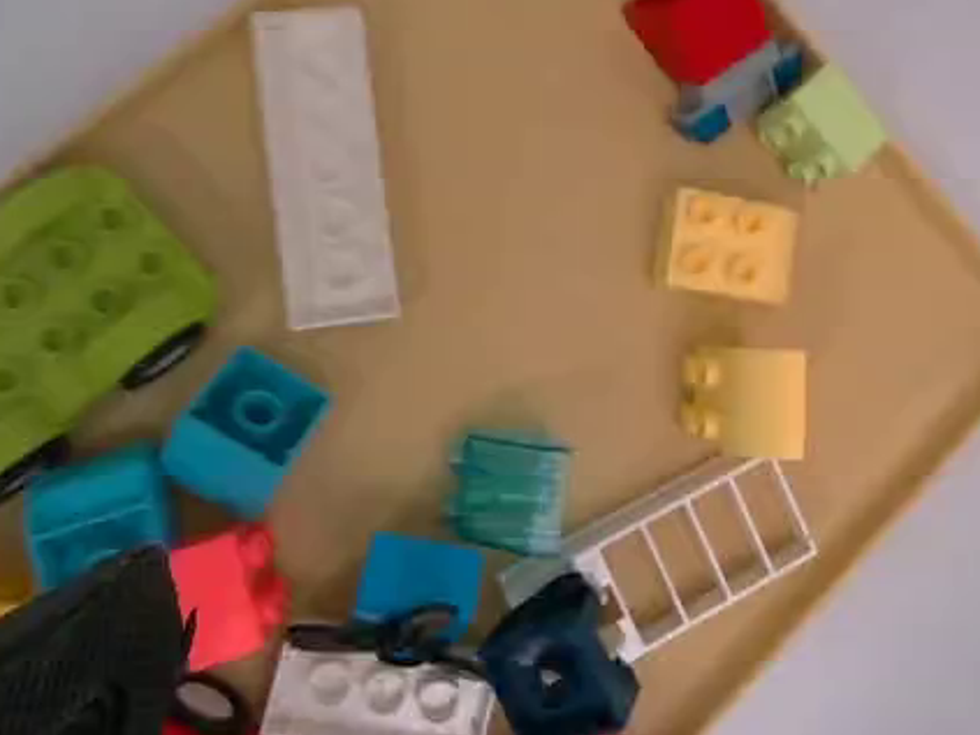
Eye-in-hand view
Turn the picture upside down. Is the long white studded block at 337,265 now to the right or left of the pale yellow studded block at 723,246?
Right
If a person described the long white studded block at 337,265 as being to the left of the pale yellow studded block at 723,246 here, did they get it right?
Yes
